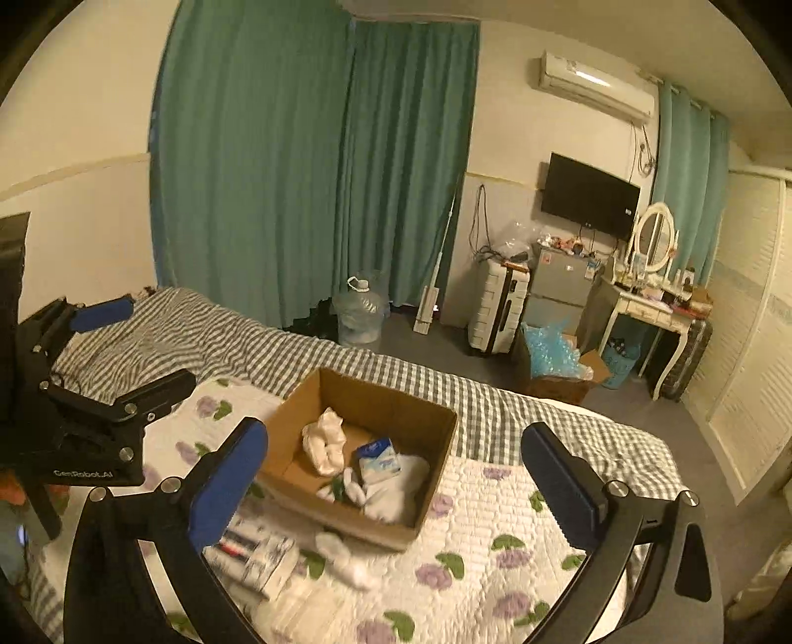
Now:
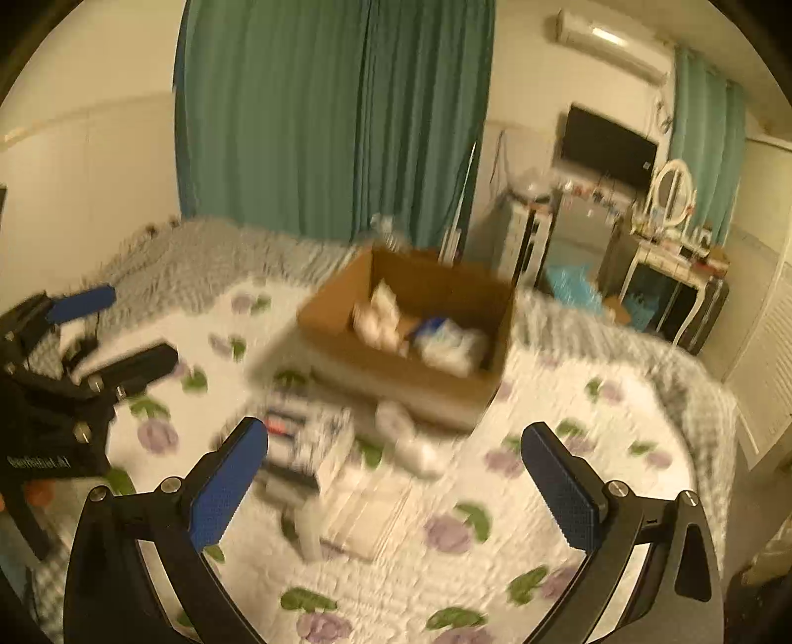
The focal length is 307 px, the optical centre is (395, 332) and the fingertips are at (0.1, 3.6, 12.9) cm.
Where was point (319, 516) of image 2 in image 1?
[271, 614]
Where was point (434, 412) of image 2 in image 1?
[369, 539]
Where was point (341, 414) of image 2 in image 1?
[283, 544]
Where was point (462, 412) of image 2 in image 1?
[393, 541]
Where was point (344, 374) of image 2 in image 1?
[291, 504]
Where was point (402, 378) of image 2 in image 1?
[338, 516]
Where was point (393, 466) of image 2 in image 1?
[333, 578]
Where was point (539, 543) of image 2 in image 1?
out of view
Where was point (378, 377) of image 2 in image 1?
[318, 511]
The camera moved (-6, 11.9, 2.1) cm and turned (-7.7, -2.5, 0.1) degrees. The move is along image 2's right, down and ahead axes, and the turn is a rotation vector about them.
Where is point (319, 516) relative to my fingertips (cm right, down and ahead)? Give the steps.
In image 1: (271, 614)
Lens distortion: too large to triangulate
Depth by eye ≈ 22.4 cm
Right of the camera ≈ -6.6 cm
Down from the camera ≈ 15.9 cm
Offset = (right, down, depth) - fingertips = (-6.6, 15.9, 22.4) - (0.1, 3.6, 12.9) = (-6.7, 12.3, 9.5) cm
Would closing now pinch that exact spot? no
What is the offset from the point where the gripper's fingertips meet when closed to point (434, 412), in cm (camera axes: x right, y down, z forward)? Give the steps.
In image 1: (369, 539)
Lens distortion: too large to triangulate
Depth by eye ≈ 31.8 cm
Right of the camera ≈ 4.2 cm
Down from the camera ≈ 8.6 cm
Offset = (right, down, depth) - fingertips = (4.2, 8.6, 31.8) - (0.1, 3.6, 12.9) = (4.1, 5.0, 18.9) cm
Would closing now pinch that exact spot? no
